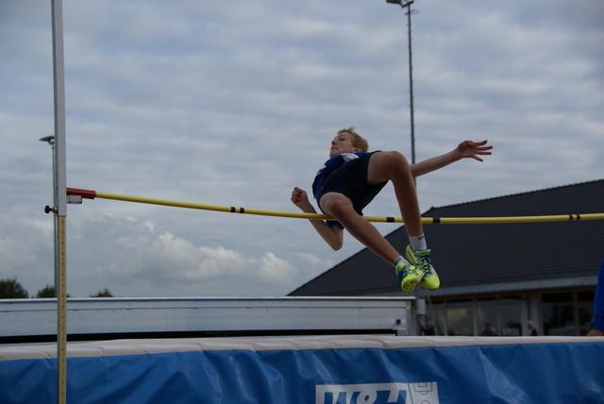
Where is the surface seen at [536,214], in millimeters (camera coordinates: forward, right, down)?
(23188, 7535, 409)

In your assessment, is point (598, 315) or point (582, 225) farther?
point (582, 225)

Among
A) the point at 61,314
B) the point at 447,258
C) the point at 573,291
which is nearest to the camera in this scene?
the point at 61,314

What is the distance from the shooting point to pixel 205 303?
6324mm

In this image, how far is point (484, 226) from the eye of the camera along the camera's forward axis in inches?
1025

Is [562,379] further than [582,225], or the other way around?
[582,225]

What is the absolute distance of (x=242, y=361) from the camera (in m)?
4.00

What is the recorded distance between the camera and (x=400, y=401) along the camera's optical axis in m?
4.37

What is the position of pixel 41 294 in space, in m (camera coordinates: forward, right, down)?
(30.00, -10.85, 3.86)

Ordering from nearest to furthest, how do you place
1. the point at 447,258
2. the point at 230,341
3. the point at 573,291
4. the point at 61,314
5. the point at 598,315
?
1. the point at 61,314
2. the point at 230,341
3. the point at 598,315
4. the point at 573,291
5. the point at 447,258

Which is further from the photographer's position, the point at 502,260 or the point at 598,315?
the point at 502,260

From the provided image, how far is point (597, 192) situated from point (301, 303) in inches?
736

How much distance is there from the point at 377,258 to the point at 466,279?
16.9 feet

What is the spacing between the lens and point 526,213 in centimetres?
2370

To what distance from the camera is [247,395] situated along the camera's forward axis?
3967 mm

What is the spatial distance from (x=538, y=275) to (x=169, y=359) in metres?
18.3

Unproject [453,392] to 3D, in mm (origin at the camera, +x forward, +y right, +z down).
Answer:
(4582, 962, 1207)

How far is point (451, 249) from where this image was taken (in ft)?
84.3

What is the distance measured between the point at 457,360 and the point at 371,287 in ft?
68.9

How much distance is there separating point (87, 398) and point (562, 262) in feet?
62.5

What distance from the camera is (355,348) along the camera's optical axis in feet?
14.3

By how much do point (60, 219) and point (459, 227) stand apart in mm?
24414

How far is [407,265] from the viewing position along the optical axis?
16.1 feet
